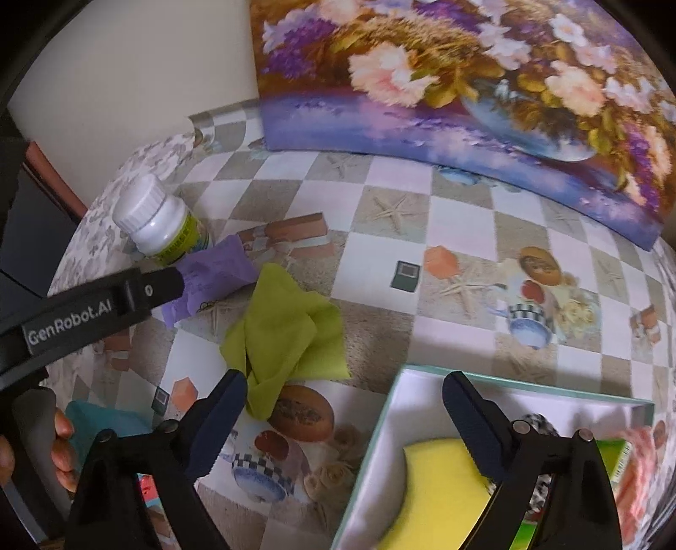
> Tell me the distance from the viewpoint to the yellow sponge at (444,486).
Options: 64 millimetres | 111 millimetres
111 millimetres
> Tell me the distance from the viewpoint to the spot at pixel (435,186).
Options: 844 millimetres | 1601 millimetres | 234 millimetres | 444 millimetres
234 millimetres
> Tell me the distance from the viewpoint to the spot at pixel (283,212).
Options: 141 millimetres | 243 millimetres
243 millimetres
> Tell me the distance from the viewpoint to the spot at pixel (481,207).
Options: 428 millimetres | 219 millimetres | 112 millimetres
219 millimetres
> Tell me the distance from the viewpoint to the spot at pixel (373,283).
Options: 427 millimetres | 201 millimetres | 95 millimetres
201 millimetres
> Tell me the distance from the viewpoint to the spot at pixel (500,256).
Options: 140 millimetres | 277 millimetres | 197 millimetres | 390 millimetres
197 millimetres
